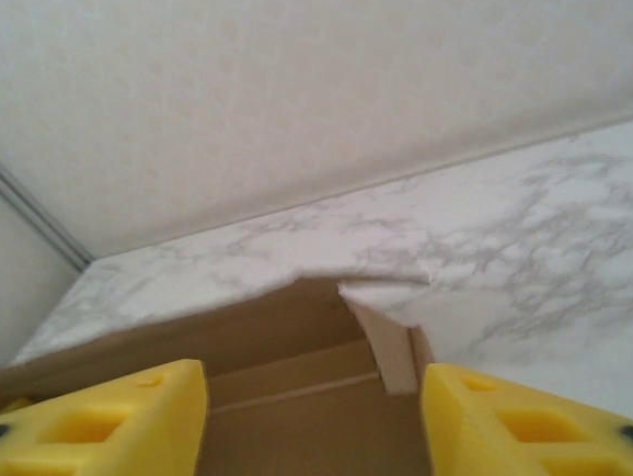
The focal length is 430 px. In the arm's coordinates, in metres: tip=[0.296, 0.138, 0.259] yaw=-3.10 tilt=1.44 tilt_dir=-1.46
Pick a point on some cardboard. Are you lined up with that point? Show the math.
Cardboard: at (352, 412)
Going straight down, the gripper lands: below the image
Offset right in the image ≈ -0.080 m
Offset up in the image ≈ 0.149 m
Image right, in the arm's axes = (cos(yaw), sin(yaw)) = (cos(-3.10), sin(-3.10)) = (-0.999, -0.042)
Image up, in the arm's axes = (-sin(yaw), cos(yaw)) = (0.042, -0.999)
Move = offset right × image right + offset up × image up = -0.080 × (-0.999, -0.042) + 0.149 × (0.042, -0.999) = (0.086, -0.145) m
New position = tip + move = (0.296, 0.138) + (0.086, -0.145) = (0.382, -0.007) m
Distance to move = √(0.086² + (-0.145)²) = 0.169 m
Lined up (within 0.02 m)? 0.169 ≥ 0.02, so no
